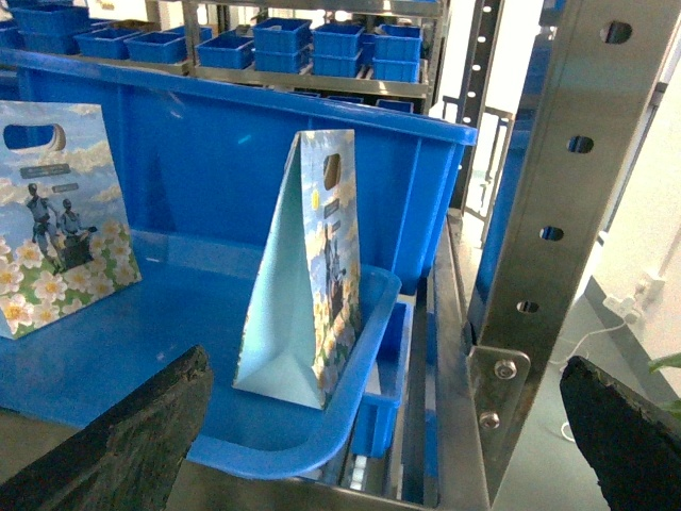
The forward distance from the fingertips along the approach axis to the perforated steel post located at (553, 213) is 14 cm.
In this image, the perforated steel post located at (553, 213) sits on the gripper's right.
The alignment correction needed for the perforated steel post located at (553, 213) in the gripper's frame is 10 cm to the right and 2 cm down.
